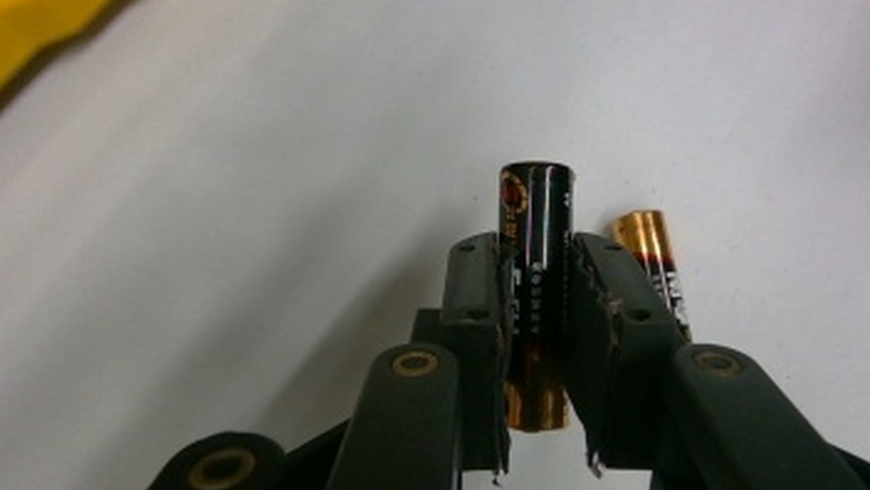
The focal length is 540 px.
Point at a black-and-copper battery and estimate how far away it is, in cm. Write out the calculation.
Position in the image: (537, 181)
Edge pixels: (536, 162), (536, 429)
Span in pixels = 429 - 162 = 267 px
Actual span ≈ 4.6 cm
Distance = focal length * actual span / span in pixels = 540 * 4.6 / 267 = 9.3 cm
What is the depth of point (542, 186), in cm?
9.0
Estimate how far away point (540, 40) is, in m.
0.163
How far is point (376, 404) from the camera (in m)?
0.061
